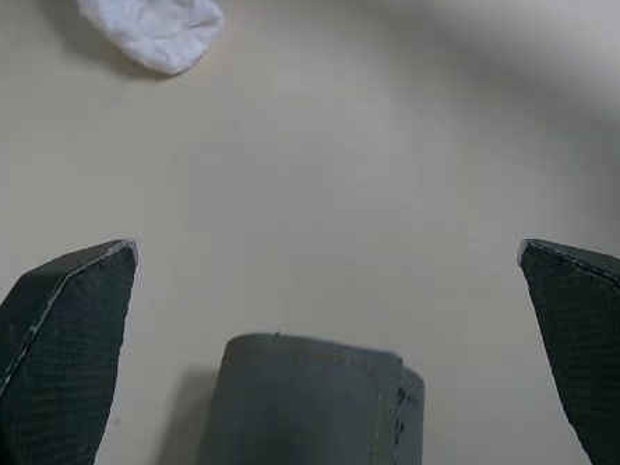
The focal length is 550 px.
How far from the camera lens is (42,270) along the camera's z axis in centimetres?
7.8

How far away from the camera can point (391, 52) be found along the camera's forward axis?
0.28 m

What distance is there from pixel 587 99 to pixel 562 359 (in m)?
0.23

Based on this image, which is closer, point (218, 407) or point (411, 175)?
point (218, 407)

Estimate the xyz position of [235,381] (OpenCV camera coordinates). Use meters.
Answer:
(-0.021, 0.041, 0.154)

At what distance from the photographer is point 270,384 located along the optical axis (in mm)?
150

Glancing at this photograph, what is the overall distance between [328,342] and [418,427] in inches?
1.39

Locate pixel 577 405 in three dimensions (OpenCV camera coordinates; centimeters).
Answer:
(4.0, 2.6, 8.7)

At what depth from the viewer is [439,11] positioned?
0.31 meters

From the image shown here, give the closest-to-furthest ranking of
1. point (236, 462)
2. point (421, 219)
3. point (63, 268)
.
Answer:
point (63, 268) → point (236, 462) → point (421, 219)

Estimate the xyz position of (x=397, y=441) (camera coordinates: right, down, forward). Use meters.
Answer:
(0.022, 0.054, 0.146)

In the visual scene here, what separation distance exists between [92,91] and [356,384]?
0.18 m

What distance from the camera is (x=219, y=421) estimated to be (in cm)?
15.0

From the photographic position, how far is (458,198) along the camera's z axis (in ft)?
0.77

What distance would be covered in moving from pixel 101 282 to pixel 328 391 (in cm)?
8.2

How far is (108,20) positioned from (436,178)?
0.16m

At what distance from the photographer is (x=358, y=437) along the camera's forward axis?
0.470ft

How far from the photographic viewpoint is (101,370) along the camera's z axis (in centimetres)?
8.1

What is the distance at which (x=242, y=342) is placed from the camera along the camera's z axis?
161 millimetres

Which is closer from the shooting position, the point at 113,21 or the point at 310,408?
the point at 310,408

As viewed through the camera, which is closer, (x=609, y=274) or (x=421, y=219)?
(x=609, y=274)

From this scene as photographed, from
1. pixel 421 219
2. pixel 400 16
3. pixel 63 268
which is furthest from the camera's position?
pixel 400 16
